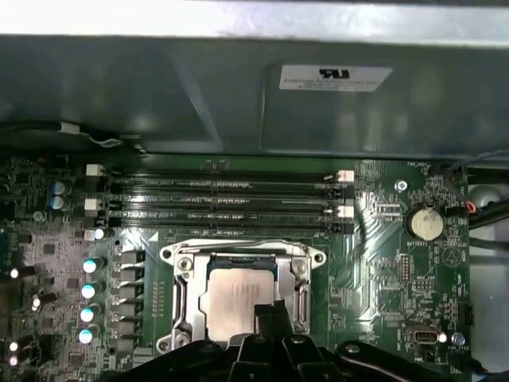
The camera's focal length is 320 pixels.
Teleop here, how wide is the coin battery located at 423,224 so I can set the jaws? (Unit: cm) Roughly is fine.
About 2 centimetres.
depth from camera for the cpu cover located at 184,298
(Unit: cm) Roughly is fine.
About 19 centimetres.
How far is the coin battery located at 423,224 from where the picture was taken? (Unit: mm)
About 193 millimetres.
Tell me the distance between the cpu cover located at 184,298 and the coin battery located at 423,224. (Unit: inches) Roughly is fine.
About 6 inches.
